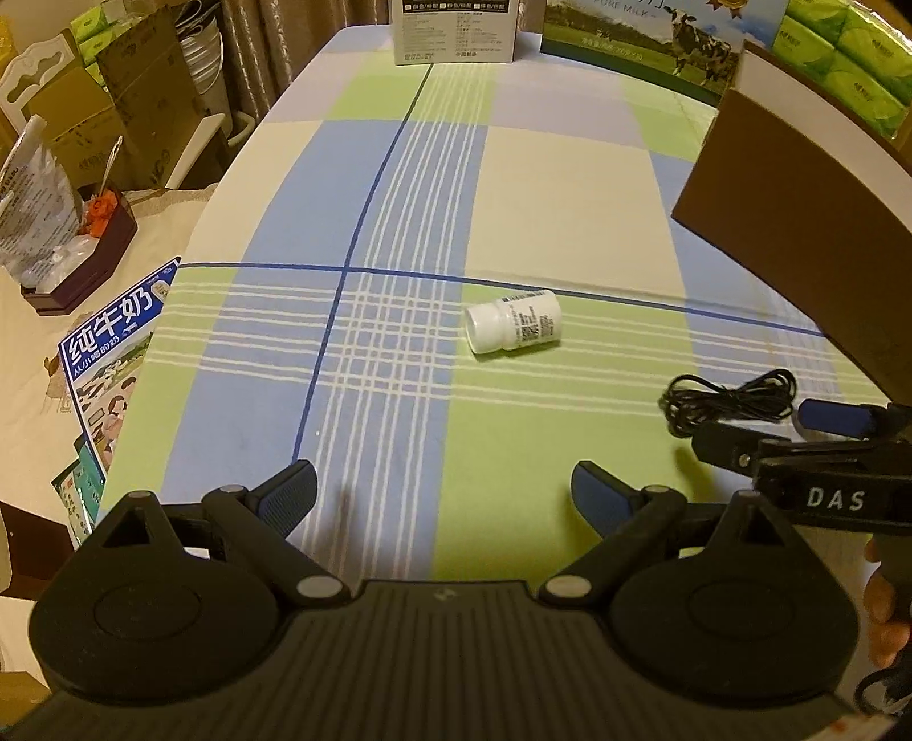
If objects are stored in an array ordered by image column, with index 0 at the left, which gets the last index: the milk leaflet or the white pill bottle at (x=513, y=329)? the white pill bottle
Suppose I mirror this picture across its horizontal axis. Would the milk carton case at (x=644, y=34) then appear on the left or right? right
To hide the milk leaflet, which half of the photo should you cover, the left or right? left
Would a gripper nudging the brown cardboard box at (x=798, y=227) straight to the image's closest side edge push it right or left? right
